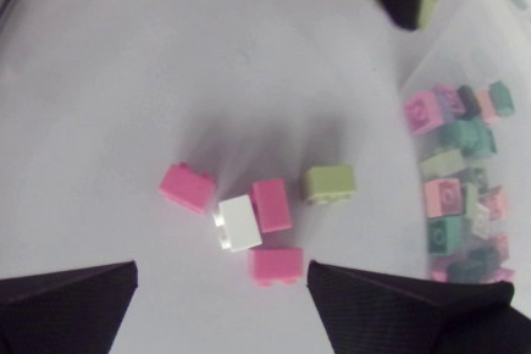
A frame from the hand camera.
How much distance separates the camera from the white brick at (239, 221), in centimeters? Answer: About 17.0cm.
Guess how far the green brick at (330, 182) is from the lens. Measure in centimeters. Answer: About 17.6cm from the camera.
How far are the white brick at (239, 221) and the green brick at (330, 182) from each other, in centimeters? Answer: They're about 6.6cm apart.
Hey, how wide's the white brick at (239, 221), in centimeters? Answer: I'd put it at 2.3cm.
